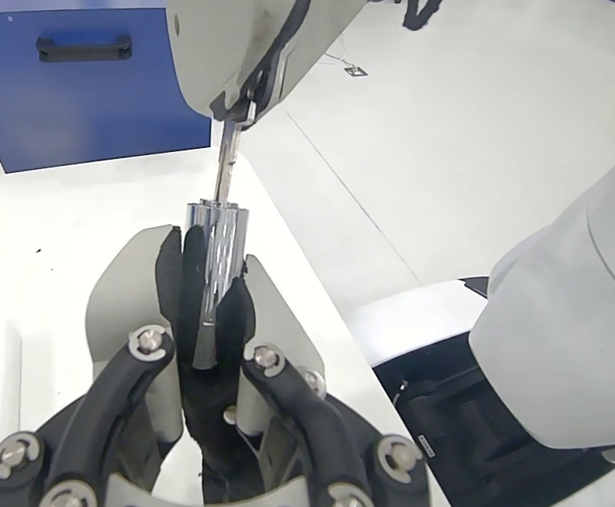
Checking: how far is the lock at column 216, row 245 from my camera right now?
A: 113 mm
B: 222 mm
A: 113 mm
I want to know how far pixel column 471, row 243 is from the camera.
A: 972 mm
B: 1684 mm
B: 1684 mm
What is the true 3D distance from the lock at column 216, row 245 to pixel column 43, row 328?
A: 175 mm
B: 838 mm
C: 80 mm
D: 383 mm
D: 383 mm
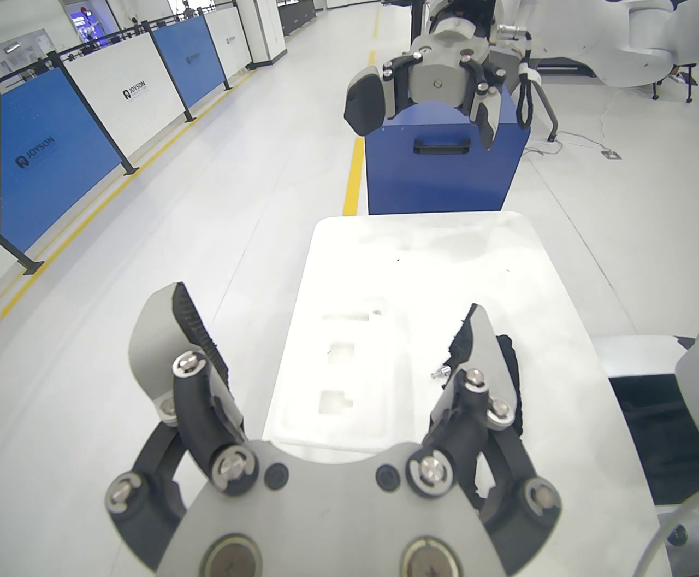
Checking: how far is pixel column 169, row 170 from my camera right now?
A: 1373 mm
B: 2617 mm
B: 2617 mm
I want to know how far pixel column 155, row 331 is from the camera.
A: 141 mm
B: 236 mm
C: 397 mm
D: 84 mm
D: 84 mm
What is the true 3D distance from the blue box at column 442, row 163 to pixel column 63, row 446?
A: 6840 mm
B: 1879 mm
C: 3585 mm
B: 1879 mm
